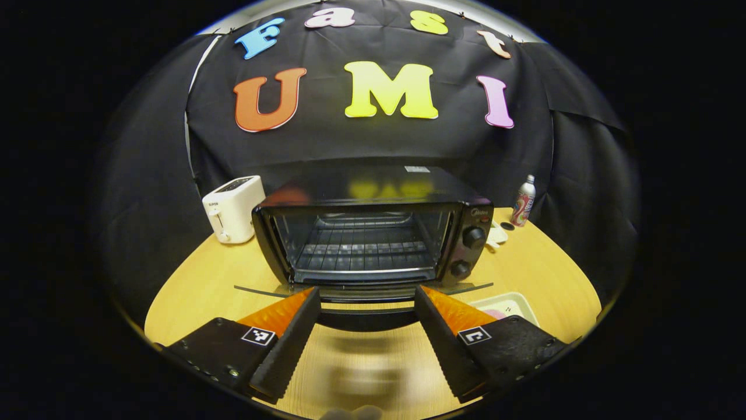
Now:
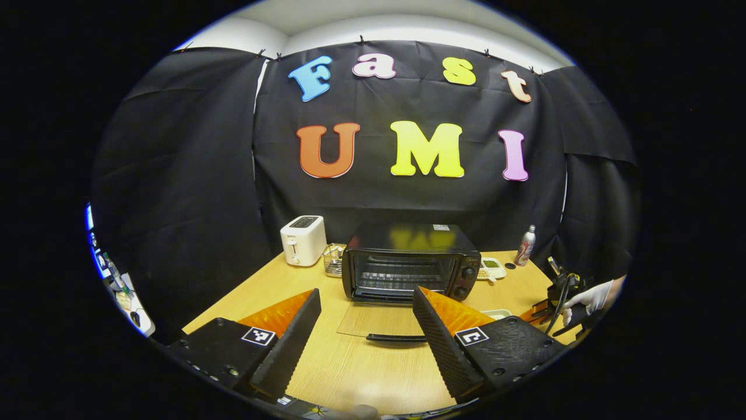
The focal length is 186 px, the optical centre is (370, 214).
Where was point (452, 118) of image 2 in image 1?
[421, 60]
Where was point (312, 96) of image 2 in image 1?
[256, 52]
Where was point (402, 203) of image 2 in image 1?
[360, 152]
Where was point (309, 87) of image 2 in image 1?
[254, 46]
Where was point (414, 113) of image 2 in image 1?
[375, 54]
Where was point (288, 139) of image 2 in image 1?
[223, 97]
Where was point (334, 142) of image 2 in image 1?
[275, 90]
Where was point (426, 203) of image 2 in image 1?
[393, 149]
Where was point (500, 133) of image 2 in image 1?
[478, 78]
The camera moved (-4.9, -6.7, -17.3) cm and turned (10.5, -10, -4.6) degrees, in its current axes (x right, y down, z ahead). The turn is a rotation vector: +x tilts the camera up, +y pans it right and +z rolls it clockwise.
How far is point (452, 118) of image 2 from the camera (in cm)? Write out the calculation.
Match in image 1: (421, 60)
Lens distortion: too large to triangulate
Depth ≈ 67.3 cm
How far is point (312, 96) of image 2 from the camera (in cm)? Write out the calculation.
Match in image 1: (256, 52)
Lens distortion: too large to triangulate
Depth ≈ 70.9 cm
